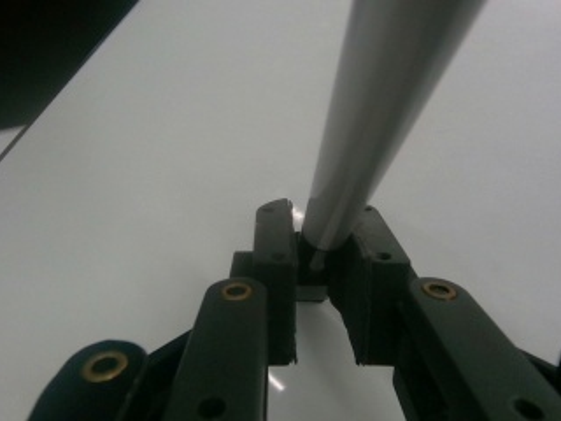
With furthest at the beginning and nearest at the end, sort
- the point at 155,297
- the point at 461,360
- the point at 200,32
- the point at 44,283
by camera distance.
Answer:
the point at 200,32 → the point at 44,283 → the point at 155,297 → the point at 461,360

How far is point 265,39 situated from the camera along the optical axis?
0.547 feet

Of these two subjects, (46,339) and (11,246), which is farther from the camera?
(11,246)

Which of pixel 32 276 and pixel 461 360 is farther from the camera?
pixel 32 276

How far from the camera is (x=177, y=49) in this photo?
0.607 ft

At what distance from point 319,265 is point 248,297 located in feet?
0.09

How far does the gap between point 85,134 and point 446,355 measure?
0.618 ft

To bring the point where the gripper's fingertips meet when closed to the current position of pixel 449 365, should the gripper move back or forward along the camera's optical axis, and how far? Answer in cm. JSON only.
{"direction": "back", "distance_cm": 5.9}

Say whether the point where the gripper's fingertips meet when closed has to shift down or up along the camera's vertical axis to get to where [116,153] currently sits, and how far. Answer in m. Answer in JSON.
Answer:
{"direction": "up", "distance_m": 0.033}

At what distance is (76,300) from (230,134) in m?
0.09

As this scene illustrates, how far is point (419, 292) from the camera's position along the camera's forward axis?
0.07m

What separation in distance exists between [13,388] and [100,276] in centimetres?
5.4

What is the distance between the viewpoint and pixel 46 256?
0.17 m

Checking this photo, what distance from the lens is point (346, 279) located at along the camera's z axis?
0.280 ft

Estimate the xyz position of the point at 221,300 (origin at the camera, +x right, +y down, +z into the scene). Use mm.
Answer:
(-10, 16, 68)

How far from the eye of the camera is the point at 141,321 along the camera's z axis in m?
0.14

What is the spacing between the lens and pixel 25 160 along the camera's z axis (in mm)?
197

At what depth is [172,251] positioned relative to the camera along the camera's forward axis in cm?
14.4

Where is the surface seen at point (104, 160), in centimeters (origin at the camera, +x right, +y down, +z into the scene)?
(-8.1, -2.3, 17.5)

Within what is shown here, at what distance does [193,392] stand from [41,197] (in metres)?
0.17

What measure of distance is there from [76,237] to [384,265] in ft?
0.47

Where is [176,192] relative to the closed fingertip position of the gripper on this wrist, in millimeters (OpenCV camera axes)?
(-51, -14, 41)

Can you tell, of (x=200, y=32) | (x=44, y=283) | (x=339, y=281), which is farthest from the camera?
(x=200, y=32)

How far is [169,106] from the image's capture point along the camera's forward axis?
0.17 metres

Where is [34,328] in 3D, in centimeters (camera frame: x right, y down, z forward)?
(-10.1, 4.8, 15.4)

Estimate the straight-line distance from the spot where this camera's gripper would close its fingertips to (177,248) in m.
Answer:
0.06
